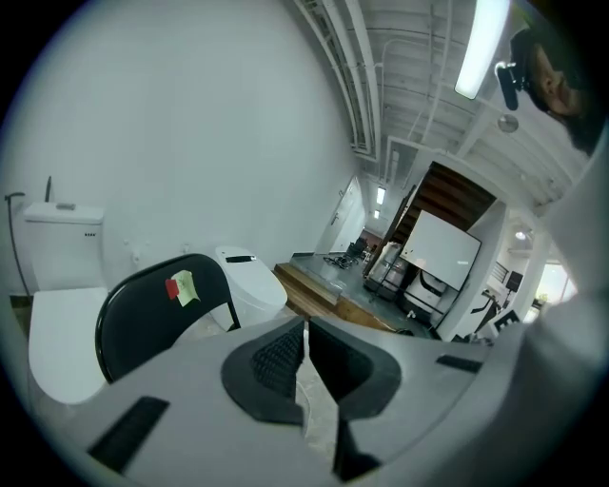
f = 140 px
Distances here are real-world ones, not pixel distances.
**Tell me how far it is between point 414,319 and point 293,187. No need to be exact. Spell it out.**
Two hundred ninety-eight centimetres

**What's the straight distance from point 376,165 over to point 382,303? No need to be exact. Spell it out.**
Two hundred ninety-three centimetres

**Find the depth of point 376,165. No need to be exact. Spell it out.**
Two hundred eighty-seven centimetres

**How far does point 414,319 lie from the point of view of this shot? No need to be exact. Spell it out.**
Two hundred nine centimetres

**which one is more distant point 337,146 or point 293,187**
Point 337,146

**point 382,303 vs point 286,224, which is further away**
Point 382,303

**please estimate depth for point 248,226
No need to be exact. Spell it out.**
One hundred thirty-nine centimetres

